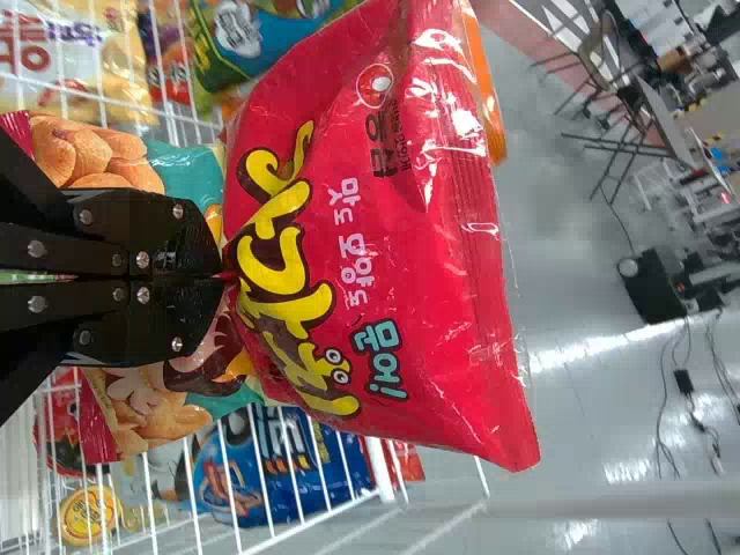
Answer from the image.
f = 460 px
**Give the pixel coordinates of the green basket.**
not in view

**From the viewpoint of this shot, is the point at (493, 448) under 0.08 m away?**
no

